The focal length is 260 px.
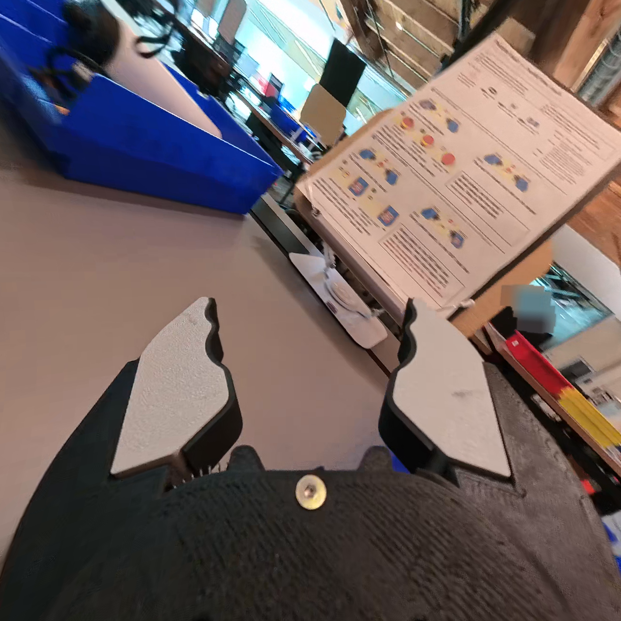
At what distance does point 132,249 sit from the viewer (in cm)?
24.5

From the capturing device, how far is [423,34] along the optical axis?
16.260 ft

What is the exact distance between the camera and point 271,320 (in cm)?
31.8

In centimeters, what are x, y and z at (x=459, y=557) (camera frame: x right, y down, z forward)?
(2.4, 4.0, 4.2)

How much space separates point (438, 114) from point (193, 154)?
1.210 ft

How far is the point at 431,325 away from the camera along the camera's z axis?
102 mm

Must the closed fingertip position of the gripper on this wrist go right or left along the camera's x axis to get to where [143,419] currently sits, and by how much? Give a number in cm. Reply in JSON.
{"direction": "left", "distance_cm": 4.3}

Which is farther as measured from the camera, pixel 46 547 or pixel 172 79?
pixel 172 79

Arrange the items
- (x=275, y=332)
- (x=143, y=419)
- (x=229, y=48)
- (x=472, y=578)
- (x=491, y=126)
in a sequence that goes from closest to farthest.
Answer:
(x=472, y=578), (x=143, y=419), (x=275, y=332), (x=491, y=126), (x=229, y=48)

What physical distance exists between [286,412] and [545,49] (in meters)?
4.284

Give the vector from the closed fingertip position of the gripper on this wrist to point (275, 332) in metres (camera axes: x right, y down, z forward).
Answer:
(-0.041, 0.034, 0.160)

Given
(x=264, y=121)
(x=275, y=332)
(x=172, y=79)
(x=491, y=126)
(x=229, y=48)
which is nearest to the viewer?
(x=275, y=332)

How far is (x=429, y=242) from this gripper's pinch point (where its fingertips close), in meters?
0.295

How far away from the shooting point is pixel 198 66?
2.655m

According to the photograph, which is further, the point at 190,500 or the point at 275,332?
the point at 275,332

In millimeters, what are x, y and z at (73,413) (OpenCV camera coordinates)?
(-128, 56, 140)

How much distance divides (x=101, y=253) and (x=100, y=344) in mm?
94

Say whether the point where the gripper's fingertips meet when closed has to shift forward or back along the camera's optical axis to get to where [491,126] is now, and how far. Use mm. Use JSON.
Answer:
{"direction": "forward", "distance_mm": 251}

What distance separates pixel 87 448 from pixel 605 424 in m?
2.017

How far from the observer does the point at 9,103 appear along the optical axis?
0.872 ft

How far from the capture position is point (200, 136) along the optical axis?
28.9 cm

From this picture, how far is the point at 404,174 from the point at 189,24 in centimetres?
337.3

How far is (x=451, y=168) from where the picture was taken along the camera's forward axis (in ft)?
1.261

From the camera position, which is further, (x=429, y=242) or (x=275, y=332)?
(x=429, y=242)

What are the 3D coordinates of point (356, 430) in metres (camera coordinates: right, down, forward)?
(0.051, 0.130, 0.284)

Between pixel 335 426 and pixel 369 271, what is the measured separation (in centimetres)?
20.3

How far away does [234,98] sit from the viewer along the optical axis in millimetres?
4680
